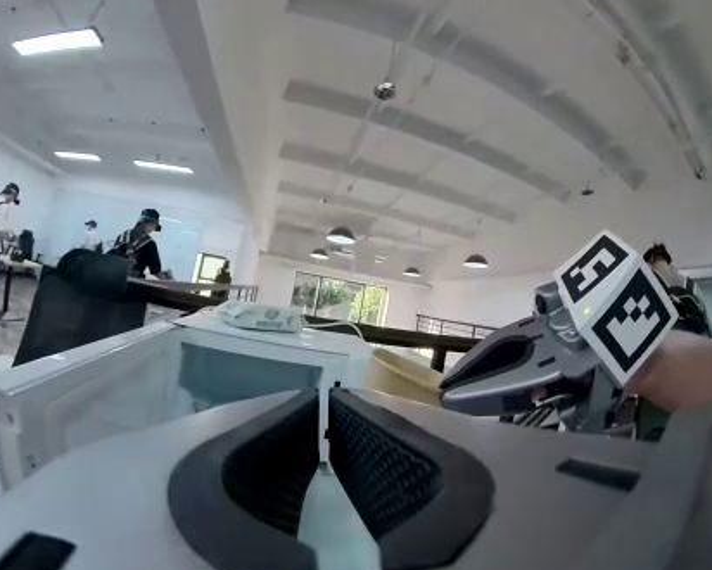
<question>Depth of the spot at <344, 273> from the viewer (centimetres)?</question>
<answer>Approx. 650.9 centimetres.</answer>
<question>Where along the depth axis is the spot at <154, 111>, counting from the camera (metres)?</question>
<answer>Approx. 3.045 metres.</answer>
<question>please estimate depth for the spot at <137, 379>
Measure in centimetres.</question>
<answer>Approx. 28.1 centimetres.</answer>
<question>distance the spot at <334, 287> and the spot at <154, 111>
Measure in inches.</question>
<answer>Approx. 207.4 inches.</answer>
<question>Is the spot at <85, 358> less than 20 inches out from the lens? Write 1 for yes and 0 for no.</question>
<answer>1</answer>
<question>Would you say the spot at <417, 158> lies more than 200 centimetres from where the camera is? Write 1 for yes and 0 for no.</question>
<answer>1</answer>
